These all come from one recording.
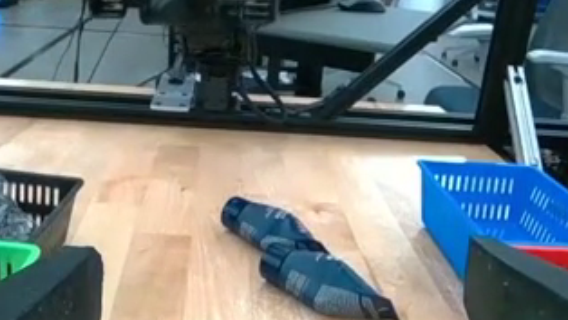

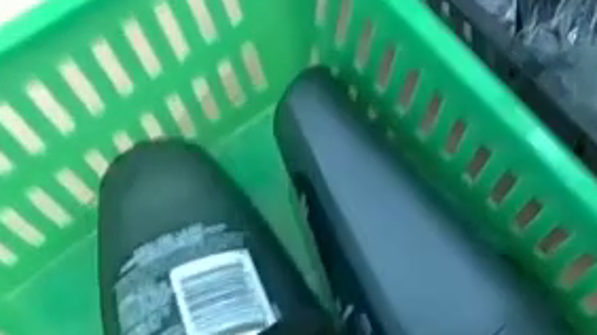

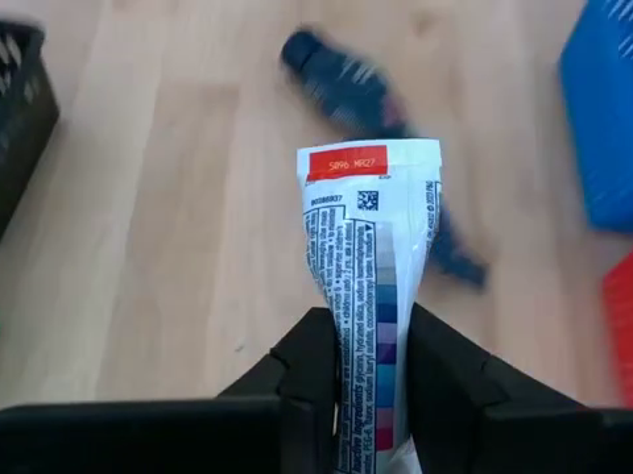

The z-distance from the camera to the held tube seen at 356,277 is 3.5 inches.
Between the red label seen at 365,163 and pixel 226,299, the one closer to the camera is the red label seen at 365,163.
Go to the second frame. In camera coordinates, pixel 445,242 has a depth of 4.7 inches.
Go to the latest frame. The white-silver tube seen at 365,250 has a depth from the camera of 3.5 inches.
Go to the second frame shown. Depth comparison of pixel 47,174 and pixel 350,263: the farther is pixel 47,174.
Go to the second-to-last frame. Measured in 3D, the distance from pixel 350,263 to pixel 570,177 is 1.6 inches.
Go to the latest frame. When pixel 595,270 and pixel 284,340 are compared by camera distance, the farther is pixel 595,270.
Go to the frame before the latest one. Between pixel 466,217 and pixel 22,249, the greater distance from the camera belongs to pixel 22,249.
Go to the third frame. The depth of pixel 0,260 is 8.5 inches.
